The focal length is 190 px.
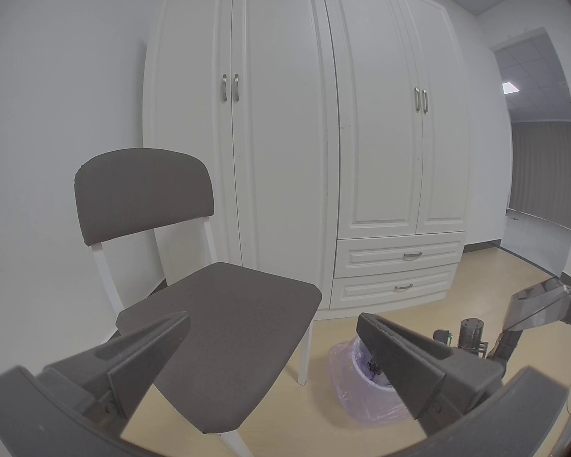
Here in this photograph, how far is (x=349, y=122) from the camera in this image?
627mm

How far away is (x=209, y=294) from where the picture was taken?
41.6cm

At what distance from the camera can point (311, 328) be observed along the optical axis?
1.582 feet

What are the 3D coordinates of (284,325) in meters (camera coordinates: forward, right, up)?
(0.326, 0.000, -0.183)

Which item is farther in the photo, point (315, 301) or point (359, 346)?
point (359, 346)

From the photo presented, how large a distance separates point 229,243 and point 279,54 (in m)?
0.78

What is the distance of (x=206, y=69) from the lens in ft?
1.75

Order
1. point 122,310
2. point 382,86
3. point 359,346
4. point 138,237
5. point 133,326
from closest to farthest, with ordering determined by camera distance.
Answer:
point 133,326, point 122,310, point 359,346, point 382,86, point 138,237

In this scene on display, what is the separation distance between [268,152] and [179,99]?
0.43 metres

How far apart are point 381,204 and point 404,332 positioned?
30.05 inches

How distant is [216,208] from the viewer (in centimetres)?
69.7

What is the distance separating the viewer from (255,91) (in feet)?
1.89

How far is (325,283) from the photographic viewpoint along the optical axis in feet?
2.69

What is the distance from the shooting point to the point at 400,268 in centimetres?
81.7

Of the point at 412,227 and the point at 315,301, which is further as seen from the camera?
the point at 412,227

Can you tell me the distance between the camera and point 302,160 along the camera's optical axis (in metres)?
0.66

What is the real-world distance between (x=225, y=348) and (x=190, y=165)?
18.82 inches

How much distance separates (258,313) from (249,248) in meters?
0.41

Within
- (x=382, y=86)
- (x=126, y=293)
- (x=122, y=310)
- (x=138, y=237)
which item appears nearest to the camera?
(x=122, y=310)

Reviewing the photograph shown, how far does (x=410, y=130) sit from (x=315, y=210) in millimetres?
539

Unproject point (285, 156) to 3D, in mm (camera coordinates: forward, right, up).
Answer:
(656, 1, 263)

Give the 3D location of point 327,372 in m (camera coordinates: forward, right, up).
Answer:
(0.605, 0.171, -0.556)

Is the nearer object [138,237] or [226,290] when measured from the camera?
[226,290]
